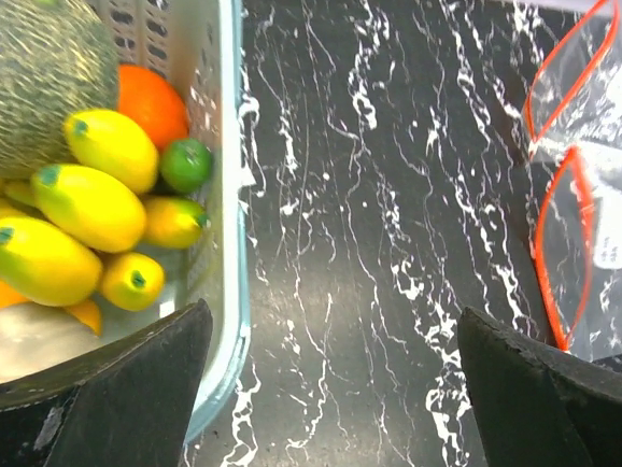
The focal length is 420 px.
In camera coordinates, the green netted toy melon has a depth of 20.4 cm.
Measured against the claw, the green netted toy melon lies left.
